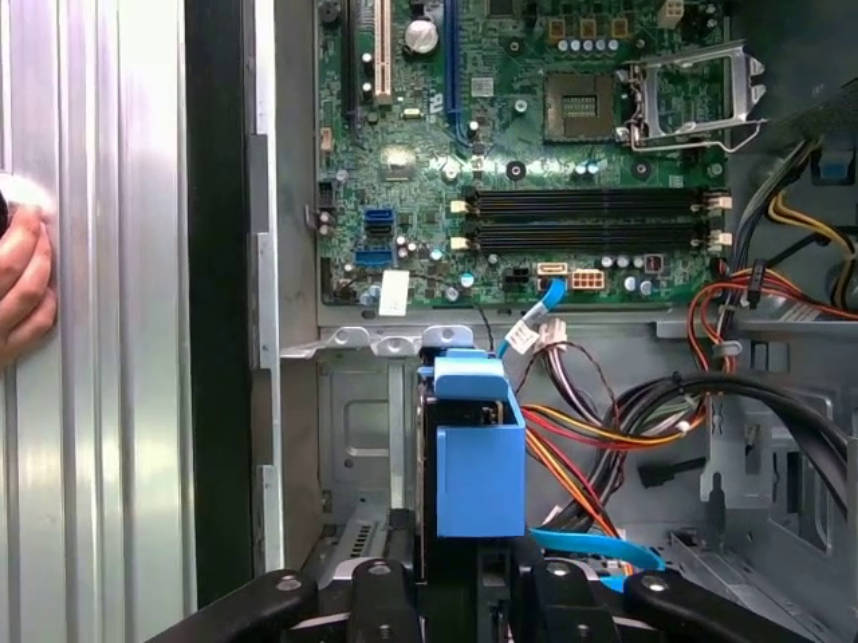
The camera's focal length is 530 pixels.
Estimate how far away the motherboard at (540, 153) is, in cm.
31.6
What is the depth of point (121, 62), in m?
0.34
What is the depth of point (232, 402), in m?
0.17
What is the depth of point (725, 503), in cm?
27.6
